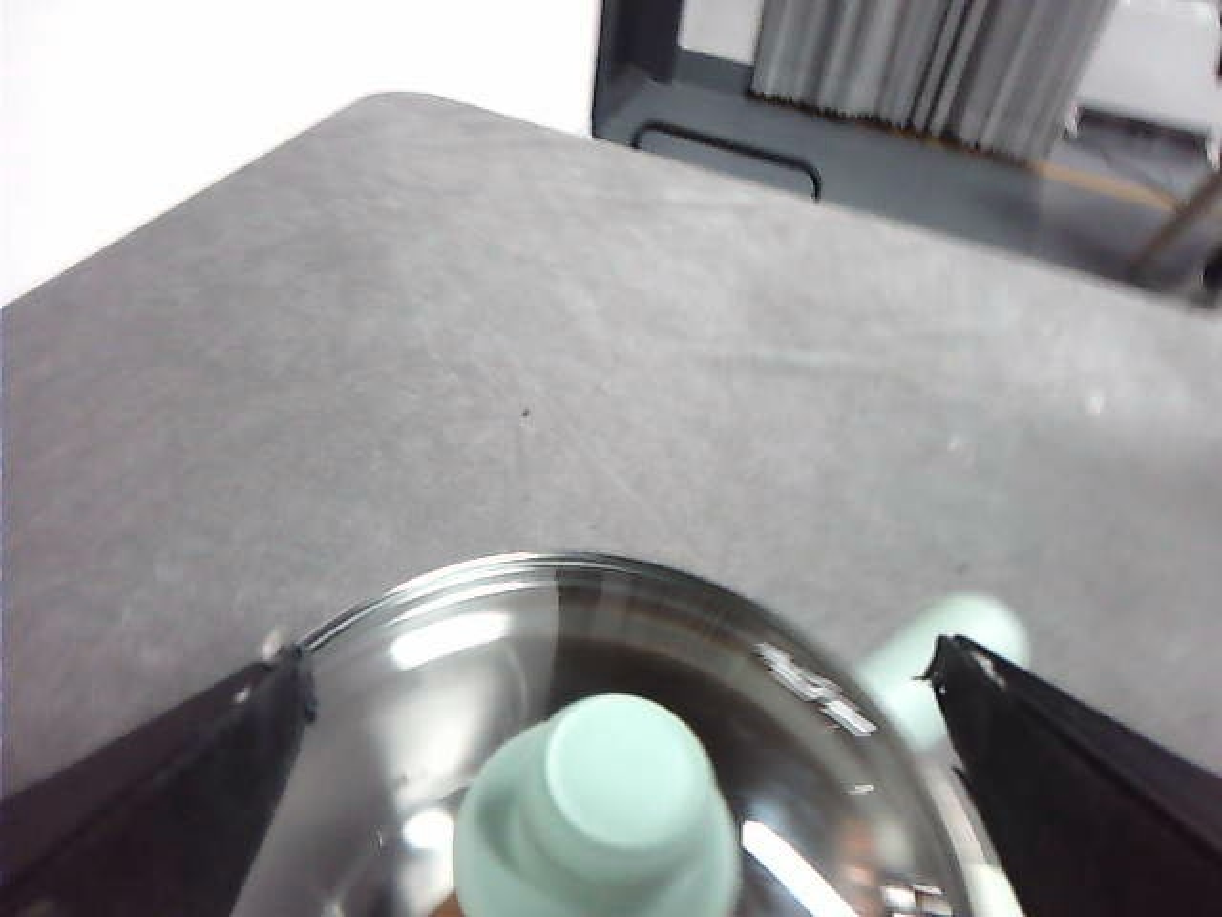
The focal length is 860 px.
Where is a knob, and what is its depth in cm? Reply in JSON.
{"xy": [608, 810], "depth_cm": 13.2}
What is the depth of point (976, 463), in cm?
51.3
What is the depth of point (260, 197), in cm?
60.9
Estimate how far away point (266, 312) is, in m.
0.513
